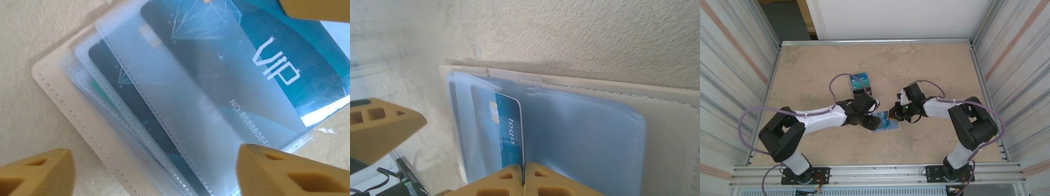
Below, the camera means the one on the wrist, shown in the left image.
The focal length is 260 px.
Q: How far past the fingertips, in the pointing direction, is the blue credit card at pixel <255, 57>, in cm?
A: 3.0
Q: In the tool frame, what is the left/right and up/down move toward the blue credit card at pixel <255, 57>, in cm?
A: right by 4.2 / up by 2.6
